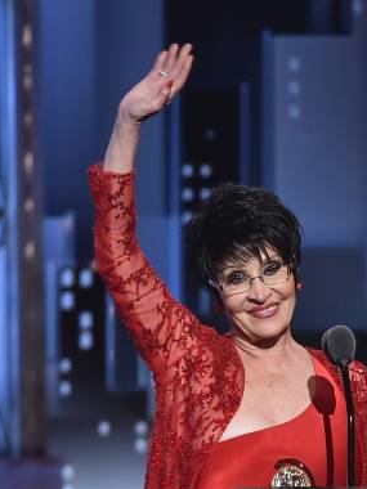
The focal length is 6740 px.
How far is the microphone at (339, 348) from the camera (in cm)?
1099.7
